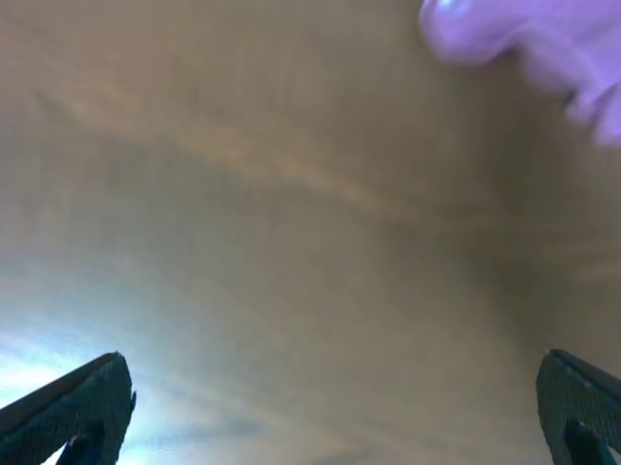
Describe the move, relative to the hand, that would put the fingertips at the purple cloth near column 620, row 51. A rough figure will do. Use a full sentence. From the current fingertip position, the purple cloth is reached by moving 251 mm to the right, 64 mm up and 322 mm forward.
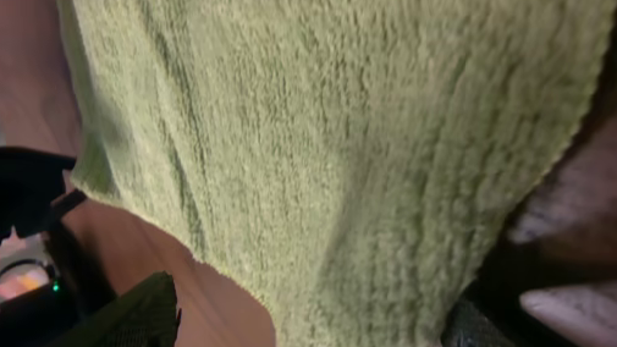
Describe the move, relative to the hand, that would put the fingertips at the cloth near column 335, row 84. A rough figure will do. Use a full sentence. From the current fingertip position, the cloth is reached by moving 8 mm to the right, 46 mm up and 28 mm forward.
